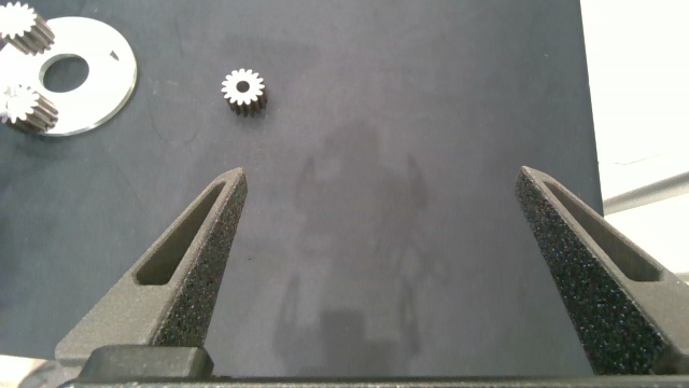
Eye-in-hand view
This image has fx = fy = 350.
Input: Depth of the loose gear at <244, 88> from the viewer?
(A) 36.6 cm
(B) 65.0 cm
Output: (A) 36.6 cm
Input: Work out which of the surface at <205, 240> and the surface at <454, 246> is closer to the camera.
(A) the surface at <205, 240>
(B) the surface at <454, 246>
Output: (A) the surface at <205, 240>
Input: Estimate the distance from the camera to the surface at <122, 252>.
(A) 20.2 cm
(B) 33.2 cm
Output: (B) 33.2 cm
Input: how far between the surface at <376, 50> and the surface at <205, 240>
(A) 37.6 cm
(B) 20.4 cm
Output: (A) 37.6 cm
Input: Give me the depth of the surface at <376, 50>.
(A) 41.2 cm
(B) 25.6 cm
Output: (A) 41.2 cm
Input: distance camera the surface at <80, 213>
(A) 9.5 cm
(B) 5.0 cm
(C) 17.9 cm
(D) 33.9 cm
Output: (D) 33.9 cm
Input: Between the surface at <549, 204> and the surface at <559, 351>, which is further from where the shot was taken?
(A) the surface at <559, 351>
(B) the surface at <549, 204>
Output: (A) the surface at <559, 351>
